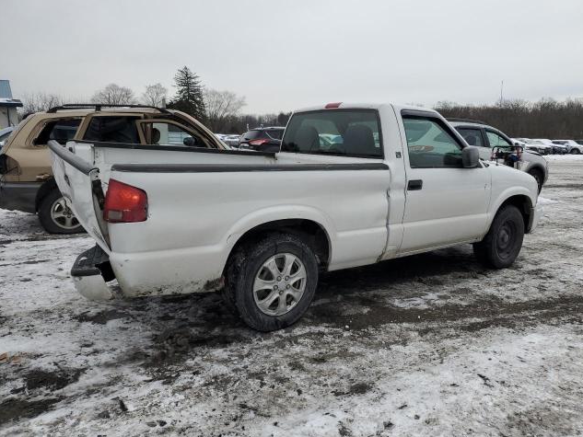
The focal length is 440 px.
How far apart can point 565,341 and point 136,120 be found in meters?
6.31

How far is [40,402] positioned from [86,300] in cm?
165

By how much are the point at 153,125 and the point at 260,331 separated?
4872 millimetres

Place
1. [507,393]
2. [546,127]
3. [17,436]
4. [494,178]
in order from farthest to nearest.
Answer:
[546,127] → [494,178] → [507,393] → [17,436]

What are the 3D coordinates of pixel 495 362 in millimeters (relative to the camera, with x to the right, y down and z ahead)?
(1410, 1001, 3073)

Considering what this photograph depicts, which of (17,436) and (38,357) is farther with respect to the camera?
(38,357)

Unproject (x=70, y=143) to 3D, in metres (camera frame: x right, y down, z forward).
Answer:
(-2.01, -0.69, 4.05)

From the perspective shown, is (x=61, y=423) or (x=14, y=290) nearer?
(x=61, y=423)

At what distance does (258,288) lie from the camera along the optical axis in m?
3.35

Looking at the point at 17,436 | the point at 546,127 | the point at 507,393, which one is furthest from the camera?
the point at 546,127

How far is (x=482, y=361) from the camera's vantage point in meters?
3.09

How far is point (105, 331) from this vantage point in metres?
3.53

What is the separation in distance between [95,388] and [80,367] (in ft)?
1.08

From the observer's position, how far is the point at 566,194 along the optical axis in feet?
40.7

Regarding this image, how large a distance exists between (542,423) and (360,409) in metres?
0.99

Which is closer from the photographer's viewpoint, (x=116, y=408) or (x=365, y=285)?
(x=116, y=408)

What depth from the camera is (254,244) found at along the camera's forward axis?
3333mm

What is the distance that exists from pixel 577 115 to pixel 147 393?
3098 inches

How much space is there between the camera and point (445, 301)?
4.25 metres

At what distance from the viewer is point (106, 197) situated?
2.76 m

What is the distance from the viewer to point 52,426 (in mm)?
2366

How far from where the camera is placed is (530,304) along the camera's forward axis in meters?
4.18

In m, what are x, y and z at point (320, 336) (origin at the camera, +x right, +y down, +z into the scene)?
(0.23, 0.92, 3.47)
